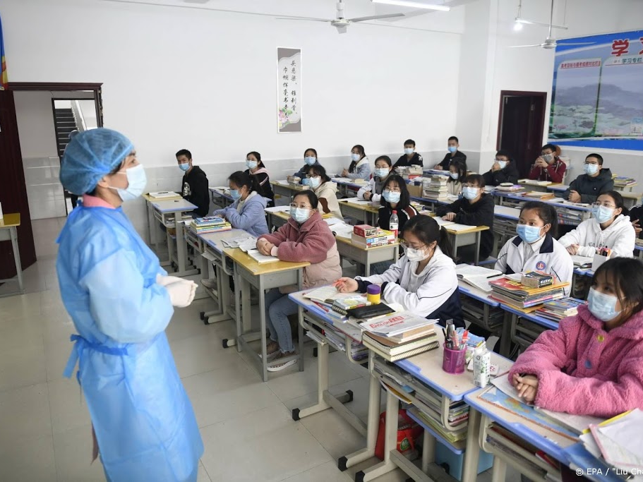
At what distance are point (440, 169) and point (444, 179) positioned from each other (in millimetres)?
3430

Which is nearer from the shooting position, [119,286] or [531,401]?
[119,286]

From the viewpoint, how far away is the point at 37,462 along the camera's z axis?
2681mm

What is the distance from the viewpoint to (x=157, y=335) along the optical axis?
1.74 metres

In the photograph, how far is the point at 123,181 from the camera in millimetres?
1695

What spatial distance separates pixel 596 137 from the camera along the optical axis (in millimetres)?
9657

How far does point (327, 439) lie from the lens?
9.44 ft

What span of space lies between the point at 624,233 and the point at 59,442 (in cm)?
447

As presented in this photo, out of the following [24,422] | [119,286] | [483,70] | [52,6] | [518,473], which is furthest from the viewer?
[483,70]

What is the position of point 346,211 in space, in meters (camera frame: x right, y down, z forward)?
(0.35, -0.41, 6.76)

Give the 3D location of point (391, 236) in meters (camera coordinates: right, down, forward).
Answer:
(0.61, -0.04, 4.30)

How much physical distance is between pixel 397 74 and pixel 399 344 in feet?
27.2

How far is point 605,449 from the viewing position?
4.88 ft

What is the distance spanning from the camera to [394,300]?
9.35ft

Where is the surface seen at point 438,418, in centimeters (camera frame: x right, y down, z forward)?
(49, 74, 203)

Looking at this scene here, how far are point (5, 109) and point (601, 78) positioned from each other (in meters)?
9.95

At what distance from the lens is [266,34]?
794 centimetres

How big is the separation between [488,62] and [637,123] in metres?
2.92

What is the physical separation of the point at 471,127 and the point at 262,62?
4.65m

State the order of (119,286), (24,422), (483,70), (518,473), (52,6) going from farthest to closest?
(483,70)
(52,6)
(24,422)
(518,473)
(119,286)

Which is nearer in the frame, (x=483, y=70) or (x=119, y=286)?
(x=119, y=286)

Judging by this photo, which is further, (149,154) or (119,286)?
(149,154)

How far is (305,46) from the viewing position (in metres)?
8.34
